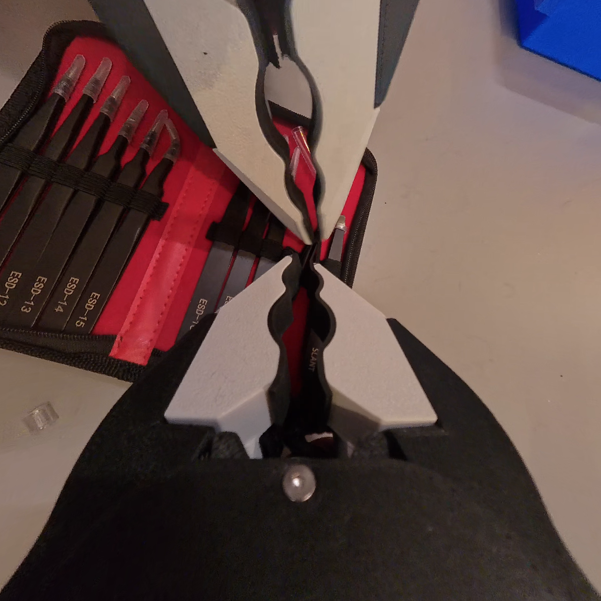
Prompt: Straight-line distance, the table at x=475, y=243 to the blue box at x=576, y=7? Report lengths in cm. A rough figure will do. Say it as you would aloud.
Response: twenty-one centimetres

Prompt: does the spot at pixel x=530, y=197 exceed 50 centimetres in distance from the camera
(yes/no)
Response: no

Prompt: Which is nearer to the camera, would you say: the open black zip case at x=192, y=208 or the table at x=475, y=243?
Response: the open black zip case

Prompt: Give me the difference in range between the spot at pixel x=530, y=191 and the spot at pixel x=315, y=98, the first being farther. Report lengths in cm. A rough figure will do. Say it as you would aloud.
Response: twelve centimetres

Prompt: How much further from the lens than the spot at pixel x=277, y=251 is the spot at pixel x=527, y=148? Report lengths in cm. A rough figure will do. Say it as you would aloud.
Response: seven centimetres

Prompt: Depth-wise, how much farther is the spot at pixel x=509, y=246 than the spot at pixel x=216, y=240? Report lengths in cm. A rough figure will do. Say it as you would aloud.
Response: six centimetres

